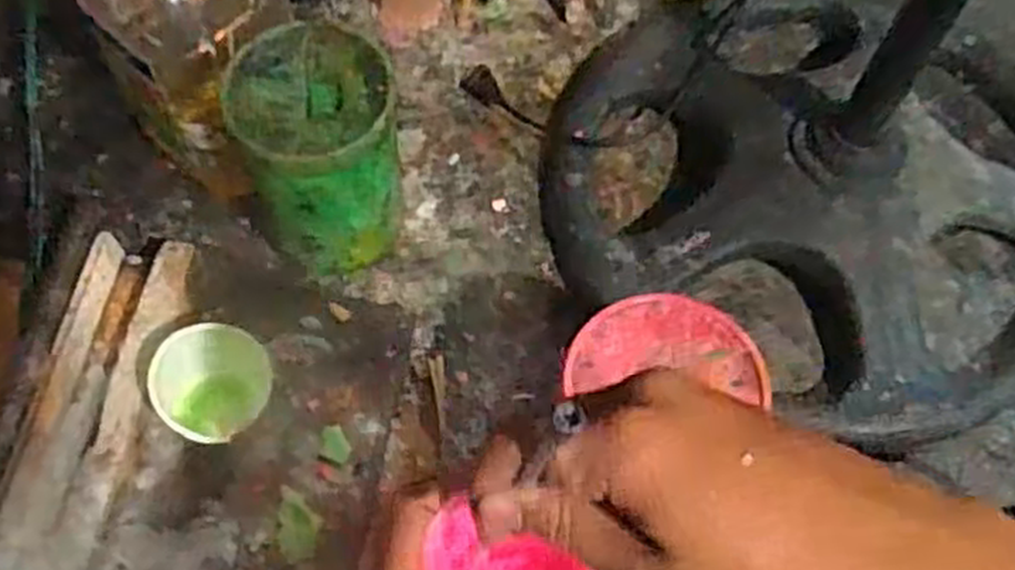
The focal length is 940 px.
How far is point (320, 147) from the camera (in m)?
0.746
